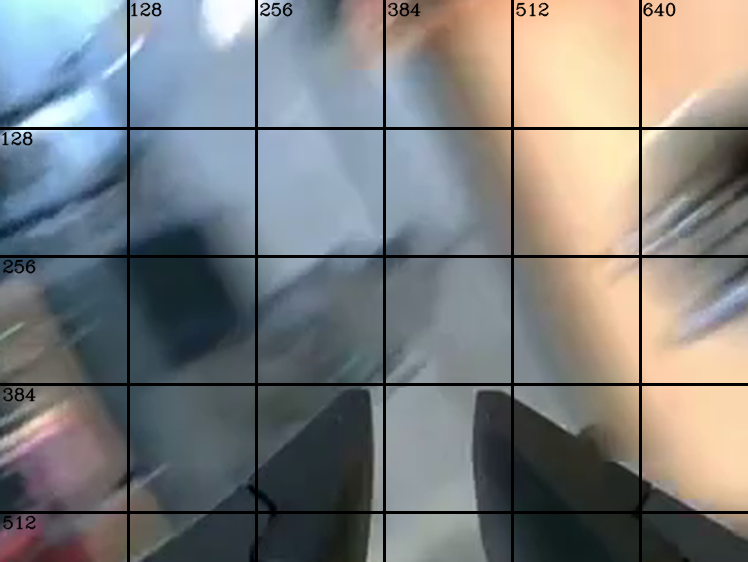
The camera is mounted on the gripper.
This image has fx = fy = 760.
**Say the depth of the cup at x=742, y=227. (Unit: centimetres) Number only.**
26.9

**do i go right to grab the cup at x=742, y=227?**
yep

